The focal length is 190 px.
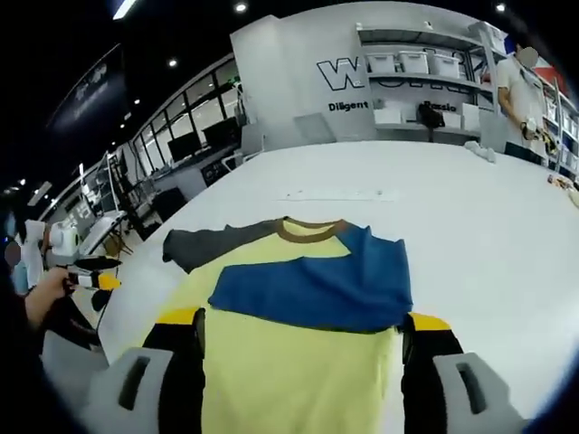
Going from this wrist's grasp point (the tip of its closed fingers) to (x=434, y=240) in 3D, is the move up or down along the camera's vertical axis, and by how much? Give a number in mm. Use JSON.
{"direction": "up", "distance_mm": 33}

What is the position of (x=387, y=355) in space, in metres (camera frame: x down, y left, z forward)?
(0.129, -0.087, 0.143)

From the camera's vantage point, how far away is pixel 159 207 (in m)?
2.147

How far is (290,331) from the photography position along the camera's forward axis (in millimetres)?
200

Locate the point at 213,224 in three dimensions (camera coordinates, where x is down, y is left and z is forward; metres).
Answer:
(-0.004, 0.229, 0.469)

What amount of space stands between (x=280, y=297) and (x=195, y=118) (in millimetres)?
4547

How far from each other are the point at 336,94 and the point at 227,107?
218.5 cm

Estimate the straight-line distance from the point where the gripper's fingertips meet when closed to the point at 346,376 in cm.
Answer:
10.0

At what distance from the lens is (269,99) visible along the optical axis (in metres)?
2.180

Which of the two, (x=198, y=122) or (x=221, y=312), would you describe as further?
(x=198, y=122)

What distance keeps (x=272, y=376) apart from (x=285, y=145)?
9.015ft

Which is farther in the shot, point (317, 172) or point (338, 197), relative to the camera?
point (317, 172)

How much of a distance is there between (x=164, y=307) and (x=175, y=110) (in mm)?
5011

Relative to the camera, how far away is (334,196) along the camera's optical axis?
1.455 ft

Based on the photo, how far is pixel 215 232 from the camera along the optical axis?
0.420 m

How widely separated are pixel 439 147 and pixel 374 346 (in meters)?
0.879

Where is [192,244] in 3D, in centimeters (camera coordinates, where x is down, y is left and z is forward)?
(4.3, 25.5, 39.8)

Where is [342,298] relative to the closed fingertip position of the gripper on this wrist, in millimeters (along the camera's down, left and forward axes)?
(33, -40, 88)

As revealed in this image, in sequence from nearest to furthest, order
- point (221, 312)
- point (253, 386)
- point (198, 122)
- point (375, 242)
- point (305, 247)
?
1. point (253, 386)
2. point (221, 312)
3. point (375, 242)
4. point (305, 247)
5. point (198, 122)

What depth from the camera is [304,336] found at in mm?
191

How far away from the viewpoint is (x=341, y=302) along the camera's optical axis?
21.2cm

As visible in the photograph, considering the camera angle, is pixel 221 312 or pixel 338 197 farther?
pixel 338 197

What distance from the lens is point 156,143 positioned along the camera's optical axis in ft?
12.896

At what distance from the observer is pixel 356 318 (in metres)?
0.190

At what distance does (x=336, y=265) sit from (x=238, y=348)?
17.4 cm

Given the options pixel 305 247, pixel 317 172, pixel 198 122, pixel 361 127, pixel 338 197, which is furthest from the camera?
pixel 198 122

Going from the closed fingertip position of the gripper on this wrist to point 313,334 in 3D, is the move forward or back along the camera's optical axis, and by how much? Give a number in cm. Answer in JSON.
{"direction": "forward", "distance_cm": 6.4}
